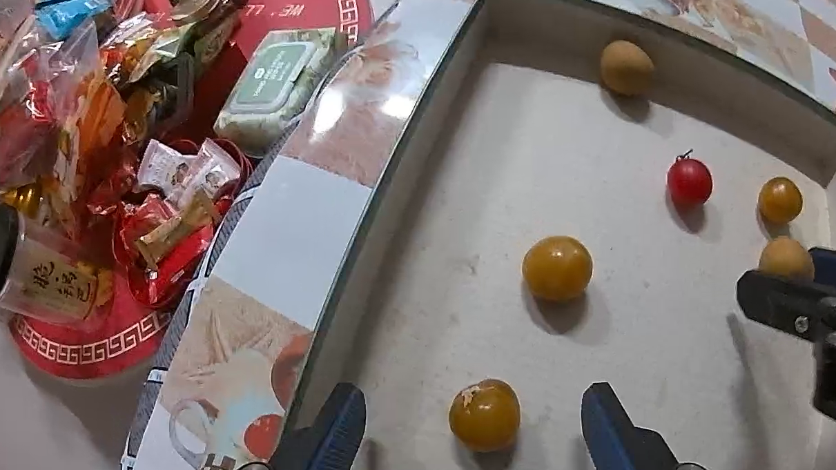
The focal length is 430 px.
Mirror the photo across its vertical centre line. From the red tomato at (689, 177), which way is the yellow cherry tomato at (482, 410) now, left or right?
right
In standard image pixel coordinates, would the check x(the yellow cherry tomato at (482, 410)) > x(the red tomato at (689, 177)) pass?
no
If the photo were read like a map with north at the top, which of the yellow cherry tomato at (482, 410) or the red tomato at (689, 177) would be further south?
the yellow cherry tomato
